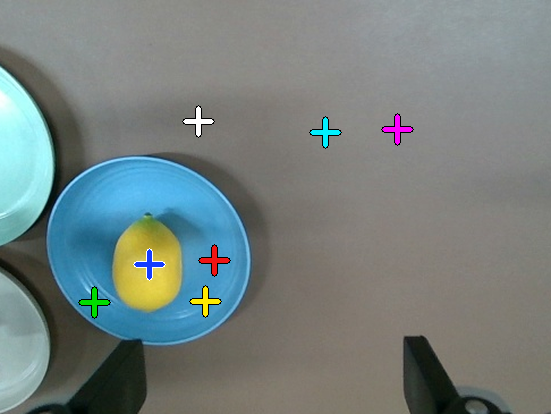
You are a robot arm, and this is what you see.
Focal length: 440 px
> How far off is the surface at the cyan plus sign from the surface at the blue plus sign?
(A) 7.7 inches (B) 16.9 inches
A
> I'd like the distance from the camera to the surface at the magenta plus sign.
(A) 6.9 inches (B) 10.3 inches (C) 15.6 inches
C
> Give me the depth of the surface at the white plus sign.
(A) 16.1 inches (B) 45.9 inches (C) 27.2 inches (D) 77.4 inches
A
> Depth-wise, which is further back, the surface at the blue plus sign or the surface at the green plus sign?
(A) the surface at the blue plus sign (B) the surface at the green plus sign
B
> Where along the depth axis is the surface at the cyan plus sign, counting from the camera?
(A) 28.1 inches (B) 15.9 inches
B
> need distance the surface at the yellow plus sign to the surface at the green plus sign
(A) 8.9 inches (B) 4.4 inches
B
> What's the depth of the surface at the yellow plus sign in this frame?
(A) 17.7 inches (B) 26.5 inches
A
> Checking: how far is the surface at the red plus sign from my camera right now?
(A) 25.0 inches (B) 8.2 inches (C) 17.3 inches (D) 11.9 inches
C
